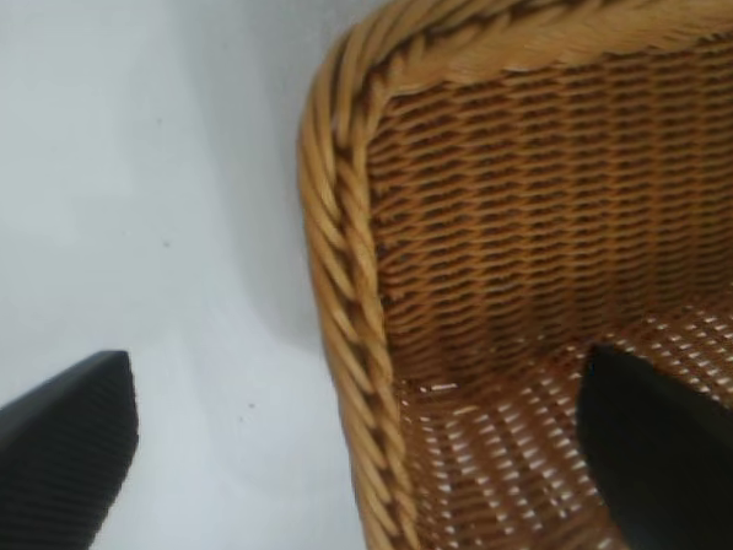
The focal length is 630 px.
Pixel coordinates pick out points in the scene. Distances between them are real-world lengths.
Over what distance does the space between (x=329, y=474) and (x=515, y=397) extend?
87 mm

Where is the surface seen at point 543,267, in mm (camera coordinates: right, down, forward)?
(71, -3, 257)

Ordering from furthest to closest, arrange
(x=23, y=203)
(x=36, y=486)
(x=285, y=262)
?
1. (x=285, y=262)
2. (x=23, y=203)
3. (x=36, y=486)

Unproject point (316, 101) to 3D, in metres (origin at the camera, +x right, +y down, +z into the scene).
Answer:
(-0.011, -0.037, 0.134)

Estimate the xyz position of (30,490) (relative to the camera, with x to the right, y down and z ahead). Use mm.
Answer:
(-46, 29, 88)

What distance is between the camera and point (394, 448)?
159 mm

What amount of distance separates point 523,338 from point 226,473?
0.134 metres

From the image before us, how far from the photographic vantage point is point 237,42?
0.210 m

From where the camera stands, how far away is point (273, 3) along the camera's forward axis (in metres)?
0.210

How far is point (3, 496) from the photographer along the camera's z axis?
8.1cm

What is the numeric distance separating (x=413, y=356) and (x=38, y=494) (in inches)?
6.85

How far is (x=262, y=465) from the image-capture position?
264 millimetres

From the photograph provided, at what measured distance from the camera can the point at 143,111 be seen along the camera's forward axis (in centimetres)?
20.6

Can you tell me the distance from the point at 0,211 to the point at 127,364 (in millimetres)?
113

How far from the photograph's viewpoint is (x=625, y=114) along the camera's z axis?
9.66 inches

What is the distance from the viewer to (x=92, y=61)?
19.6 centimetres

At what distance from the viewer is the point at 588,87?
23.5 cm

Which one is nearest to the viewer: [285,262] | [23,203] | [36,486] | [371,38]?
[36,486]

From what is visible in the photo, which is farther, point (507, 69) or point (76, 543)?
point (507, 69)

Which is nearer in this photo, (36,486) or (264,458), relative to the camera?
(36,486)

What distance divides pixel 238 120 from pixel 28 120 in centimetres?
6.4

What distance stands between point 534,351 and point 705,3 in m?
0.146

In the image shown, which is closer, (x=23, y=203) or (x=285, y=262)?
(x=23, y=203)
